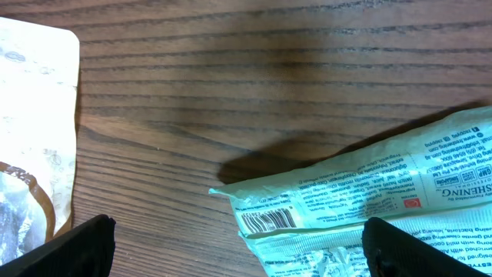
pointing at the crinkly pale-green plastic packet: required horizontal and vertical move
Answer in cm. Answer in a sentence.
To center the crinkly pale-green plastic packet on the tool axis, the gripper moves 6.2 centimetres to the right and 1.9 centimetres up.
